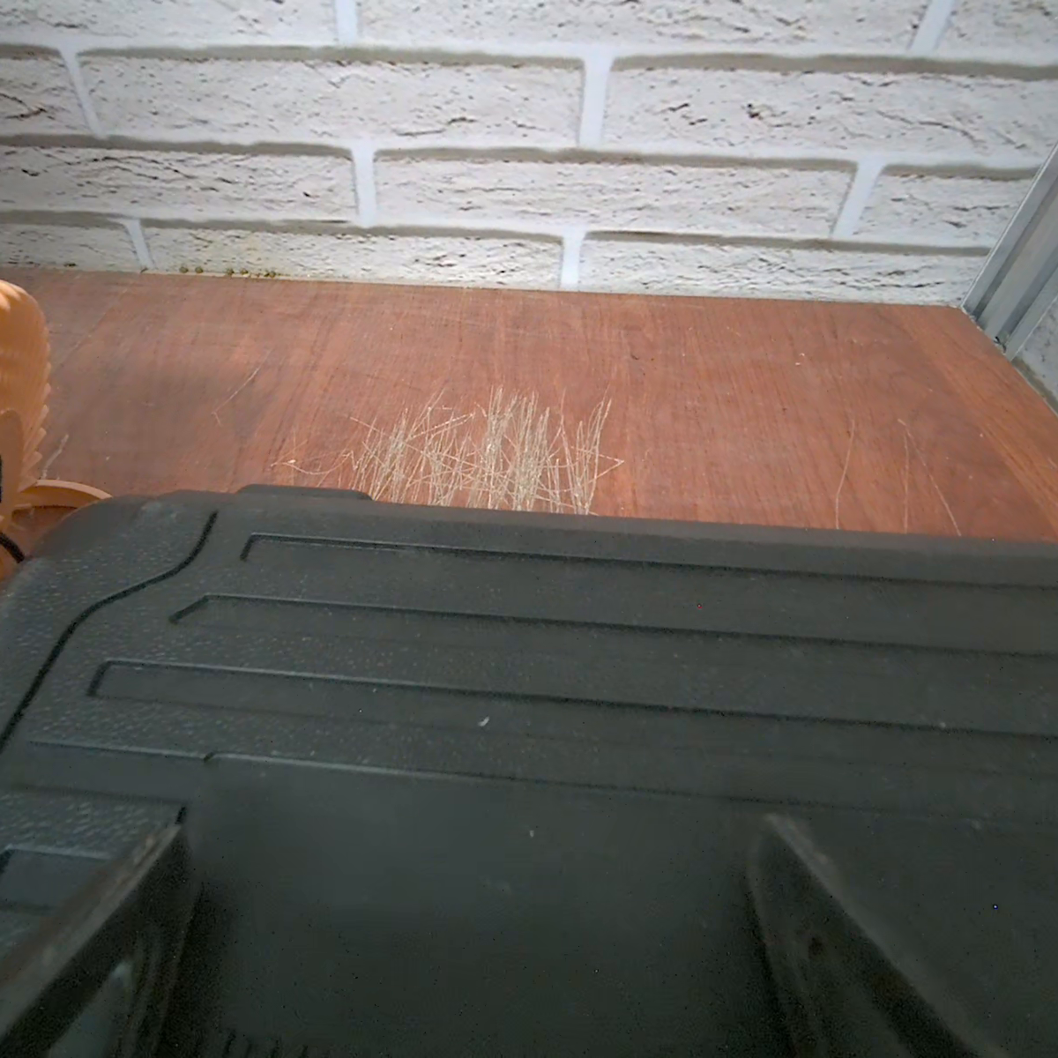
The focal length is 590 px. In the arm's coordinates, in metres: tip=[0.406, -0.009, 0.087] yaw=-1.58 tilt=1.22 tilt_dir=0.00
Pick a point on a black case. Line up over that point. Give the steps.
Black case: at (472, 733)
Spot straight below the gripper: (481, 873)
Gap right in the image ≈ -0.002 m
Gap up in the image ≈ 0.024 m
Image right, in the arm's axes = (cos(yaw), sin(yaw)) = (cos(-1.58), sin(-1.58)) = (-0.009, -1.000)
Image up, in the arm's axes = (-sin(yaw), cos(yaw)) = (1.000, -0.009)
Move = gap right * image right + gap up * image up = -0.002 * (-0.009, -1.000) + 0.024 * (1.000, -0.009) = (0.024, 0.002) m
New position = tip + move = (0.406, -0.009) + (0.024, 0.002) = (0.430, -0.007) m
Distance to move = sqrt(0.024^2 + 0.002^2) = 0.024 m
Lined up to begin with (within 0.02 m)? 0.024 >= 0.02, so no
